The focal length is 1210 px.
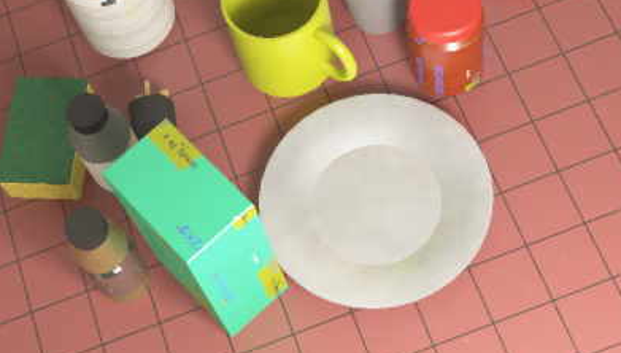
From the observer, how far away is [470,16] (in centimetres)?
92.5

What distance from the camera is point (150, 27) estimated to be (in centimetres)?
103.5

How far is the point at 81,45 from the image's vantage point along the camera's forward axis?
3.537 feet

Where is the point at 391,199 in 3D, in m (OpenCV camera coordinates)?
(0.065, 0.018, 0.972)

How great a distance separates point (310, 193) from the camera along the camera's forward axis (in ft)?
3.23

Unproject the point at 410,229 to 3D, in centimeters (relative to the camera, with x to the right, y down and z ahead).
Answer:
(7.9, 4.2, 95.9)

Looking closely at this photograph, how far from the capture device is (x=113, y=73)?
1061 millimetres

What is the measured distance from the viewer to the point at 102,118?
0.91 metres

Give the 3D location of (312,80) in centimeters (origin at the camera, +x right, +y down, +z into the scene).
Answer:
(0.1, -8.1, 101.5)

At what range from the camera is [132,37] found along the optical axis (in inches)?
40.62

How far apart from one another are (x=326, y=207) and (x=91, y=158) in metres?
0.19

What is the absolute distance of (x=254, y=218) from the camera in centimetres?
82.6

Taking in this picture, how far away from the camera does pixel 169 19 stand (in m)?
1.06
